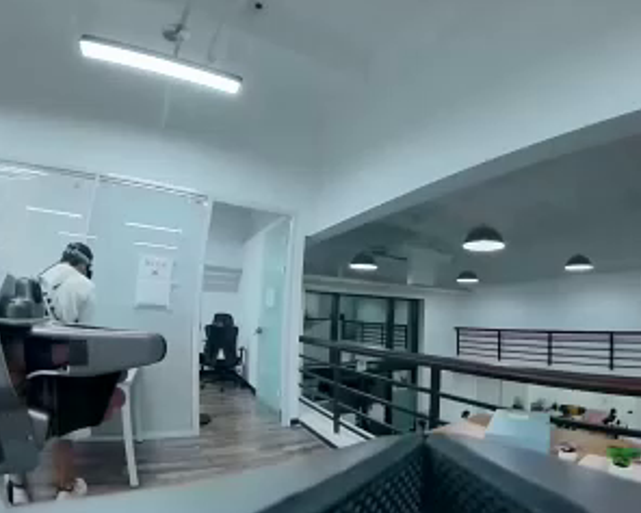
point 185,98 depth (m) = 3.21
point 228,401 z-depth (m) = 4.34
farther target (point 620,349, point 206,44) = point 620,349
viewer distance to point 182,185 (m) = 3.29
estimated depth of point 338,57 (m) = 2.92
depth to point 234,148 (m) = 3.51
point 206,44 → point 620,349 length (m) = 7.94
